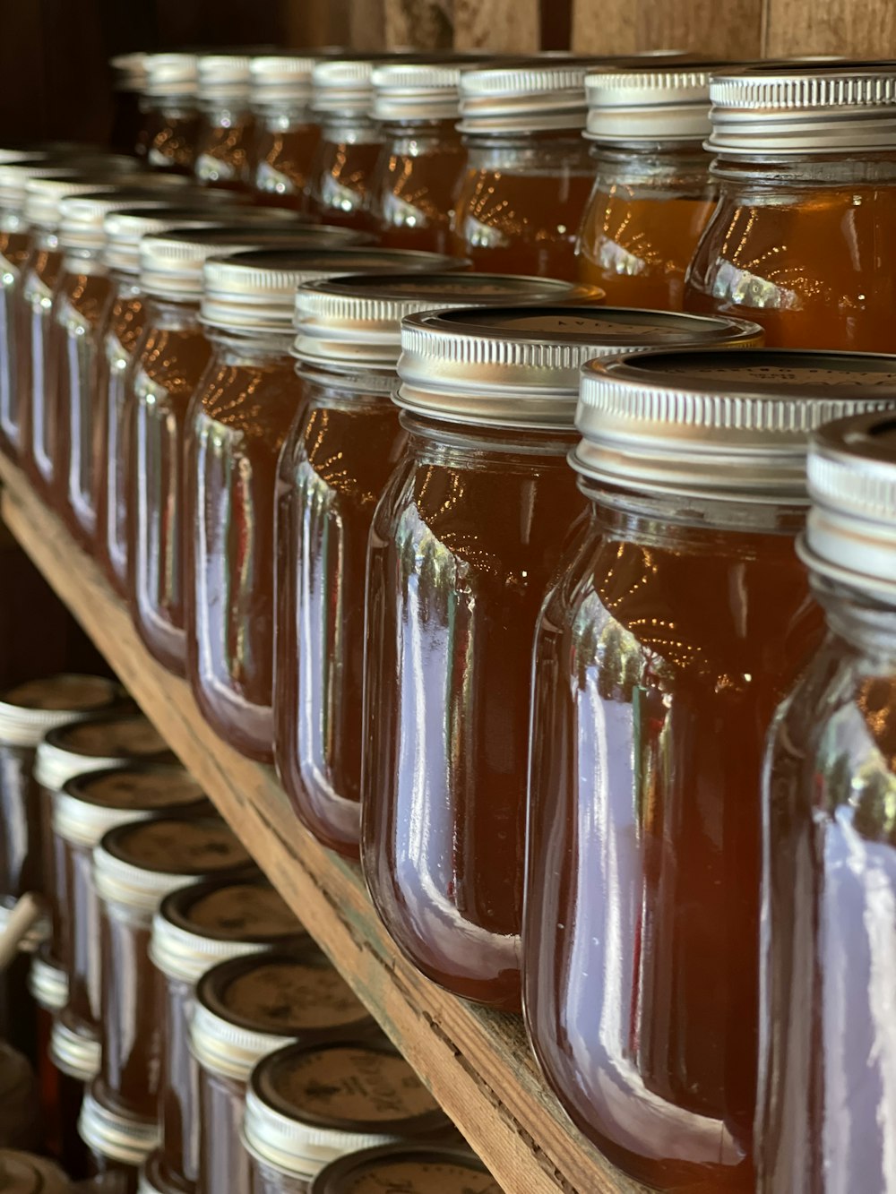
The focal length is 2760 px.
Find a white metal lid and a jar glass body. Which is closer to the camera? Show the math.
White metal lid: pixel (534, 357), depth ≈ 51.0 cm
Jar glass body: pixel (658, 823), depth ≈ 45.7 cm
Comparison: 45.7 < 51.0
Closer to the camera: jar glass body
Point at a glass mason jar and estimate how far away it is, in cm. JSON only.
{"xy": [471, 622], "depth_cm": 52.8}
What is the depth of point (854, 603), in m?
0.404
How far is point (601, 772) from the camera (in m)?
0.466
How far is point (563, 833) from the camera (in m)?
0.480
